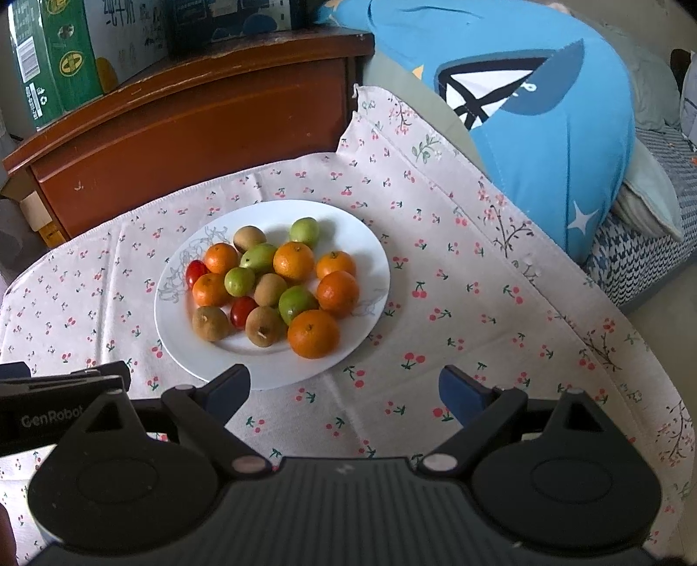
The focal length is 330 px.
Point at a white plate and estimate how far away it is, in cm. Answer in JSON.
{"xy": [274, 366], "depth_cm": 21.9}
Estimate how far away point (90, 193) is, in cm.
31.6
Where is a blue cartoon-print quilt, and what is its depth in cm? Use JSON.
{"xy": [538, 89], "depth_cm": 14.1}
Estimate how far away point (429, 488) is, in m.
0.049
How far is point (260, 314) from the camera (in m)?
0.226
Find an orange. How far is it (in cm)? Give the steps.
Position in the image: (313, 331)
Edge pixels: (287, 334), (340, 334)
Size in the image = 340 - 287 = 53 px
Real size ≈ 3.5 cm
Depth = focal length × real size / size in the image = 330 × 3.5 / 53 = 21.8 cm
